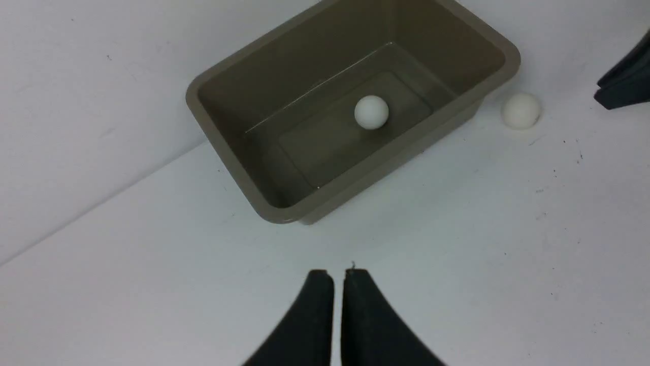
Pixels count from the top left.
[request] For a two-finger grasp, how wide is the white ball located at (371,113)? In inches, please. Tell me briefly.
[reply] It measures about 1.5in.
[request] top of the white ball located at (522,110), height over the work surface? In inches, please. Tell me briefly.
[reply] It reaches 1.0in.
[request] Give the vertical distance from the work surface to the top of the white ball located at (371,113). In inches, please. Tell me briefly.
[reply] Its top is 1.6in up.
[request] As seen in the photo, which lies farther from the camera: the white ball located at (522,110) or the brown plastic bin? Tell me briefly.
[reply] The brown plastic bin is further.
